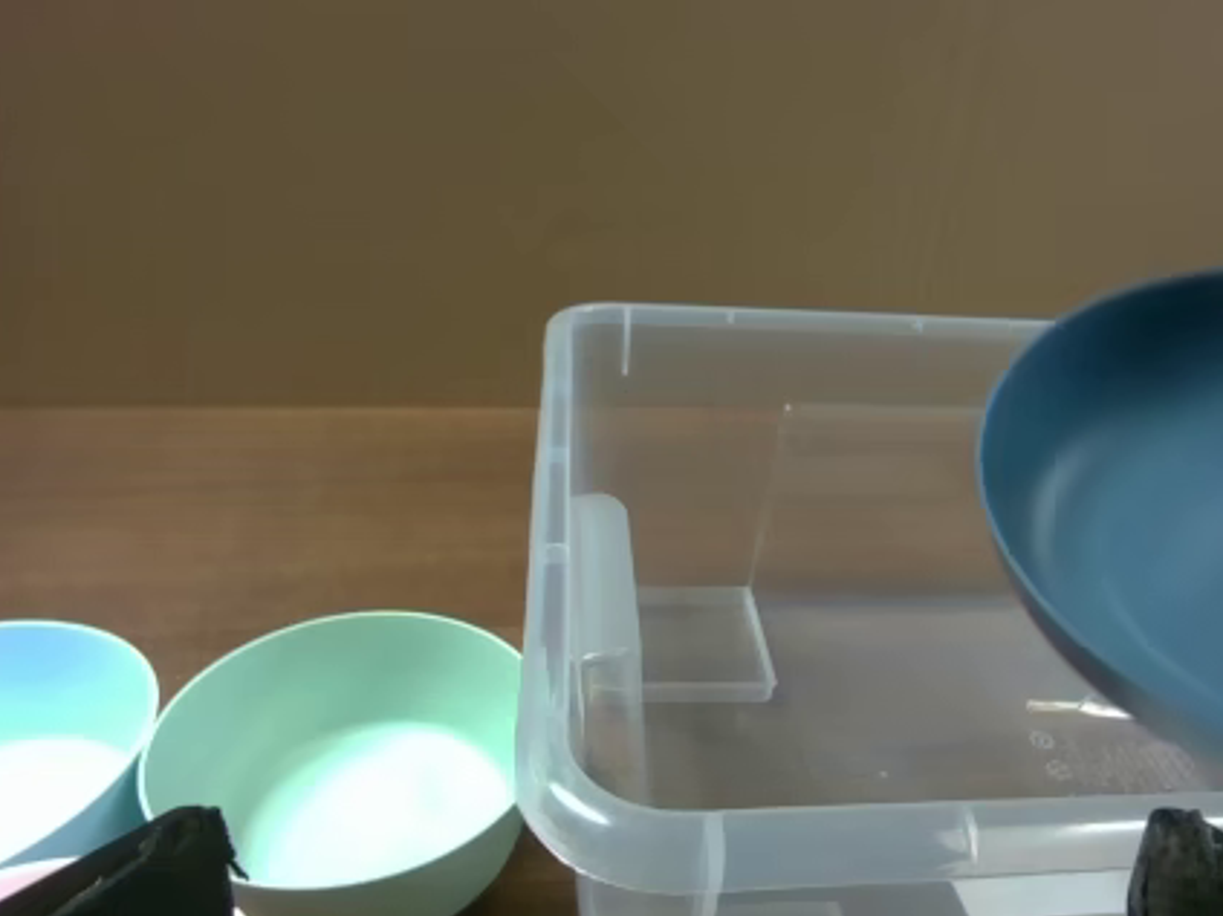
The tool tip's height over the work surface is 17.4 cm.
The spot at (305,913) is 3.5 cm above the work surface.
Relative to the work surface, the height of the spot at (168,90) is 18.3 cm.
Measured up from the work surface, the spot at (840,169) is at 15.6 cm.
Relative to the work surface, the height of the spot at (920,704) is 0.0 cm.
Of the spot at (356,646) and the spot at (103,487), the spot at (103,487) is lower.
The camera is 25.1 cm above the work surface.
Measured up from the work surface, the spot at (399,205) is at 12.7 cm.
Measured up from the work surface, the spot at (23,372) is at 2.4 cm.
